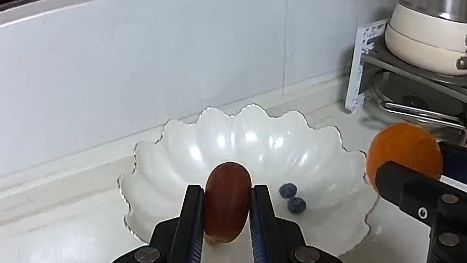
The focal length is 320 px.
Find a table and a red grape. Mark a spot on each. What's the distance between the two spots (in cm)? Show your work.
Table: pixel (33, 259), depth ≈ 30.3 cm
Red grape: pixel (228, 202), depth ≈ 11.4 cm
Gap across the image ≈ 27.3 cm
Depth gap = 30.3 - 11.4 = 18.9 cm
Total distance = √(gap across the image² + depth gap²) = √(27.3² + 18.9²) = 33.2 cm
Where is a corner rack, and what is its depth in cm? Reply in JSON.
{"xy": [419, 77], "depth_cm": 42.4}
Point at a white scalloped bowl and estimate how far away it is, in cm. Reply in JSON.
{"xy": [178, 171], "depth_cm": 41.6}
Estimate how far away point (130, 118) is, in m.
0.411
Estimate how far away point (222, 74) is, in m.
0.461
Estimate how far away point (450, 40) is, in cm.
38.6
